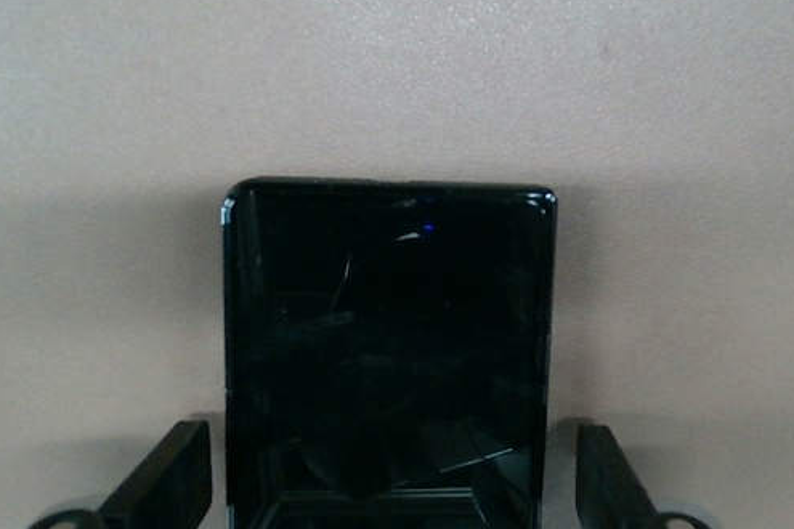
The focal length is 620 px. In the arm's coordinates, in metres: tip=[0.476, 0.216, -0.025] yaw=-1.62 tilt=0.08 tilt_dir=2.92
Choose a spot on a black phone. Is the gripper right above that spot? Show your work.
Black phone: at (388, 306)
Spot straight below the gripper: (395, 437)
Gap right in the picture ≈ 0.002 m
Gap up in the picture ≈ 0.044 m
Picture right, in the arm's axes = (cos(yaw), sin(yaw)) = (cos(-1.62), sin(-1.62)) = (-0.049, -0.999)
Picture up, in the arm's axes = (-sin(yaw), cos(yaw)) = (0.999, -0.049)
Move = gap right × picture right + gap up × picture up = 0.002 × (-0.049, -0.999) + 0.044 × (0.999, -0.049) = (0.044, -0.004) m
Goal = tip + move = (0.476, 0.216) + (0.044, -0.004) = (0.520, 0.212) m
Length of the move = √(0.044² + (-0.004)²) = 0.044 m
Lined up (within 0.02 m)? 0.044 ≥ 0.02, so no
